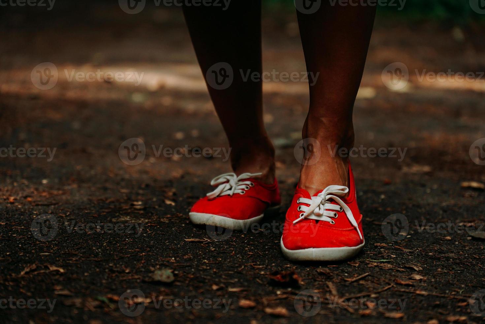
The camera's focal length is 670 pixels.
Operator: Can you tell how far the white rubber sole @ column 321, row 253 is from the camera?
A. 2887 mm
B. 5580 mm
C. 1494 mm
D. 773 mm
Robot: D.
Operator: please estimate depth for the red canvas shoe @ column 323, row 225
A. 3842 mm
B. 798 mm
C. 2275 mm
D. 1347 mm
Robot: B.
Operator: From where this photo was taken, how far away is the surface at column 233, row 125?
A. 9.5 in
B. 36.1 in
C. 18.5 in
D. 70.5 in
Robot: B.
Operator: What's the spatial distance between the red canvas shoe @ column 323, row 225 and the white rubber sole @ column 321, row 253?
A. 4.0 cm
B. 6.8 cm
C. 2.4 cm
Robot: A.
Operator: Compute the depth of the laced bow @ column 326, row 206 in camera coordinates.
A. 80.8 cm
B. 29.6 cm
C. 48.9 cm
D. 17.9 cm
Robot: A.
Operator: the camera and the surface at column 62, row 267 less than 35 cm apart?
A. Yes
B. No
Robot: B.
